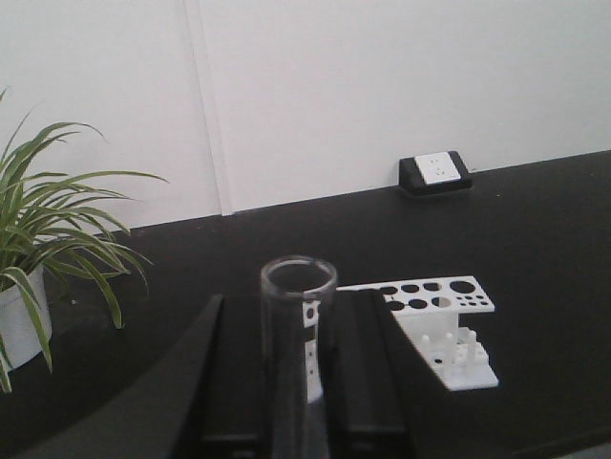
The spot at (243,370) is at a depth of 9 cm.
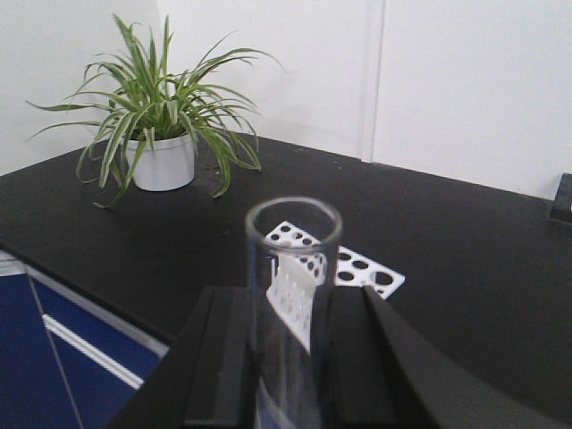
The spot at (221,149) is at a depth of 101 cm.
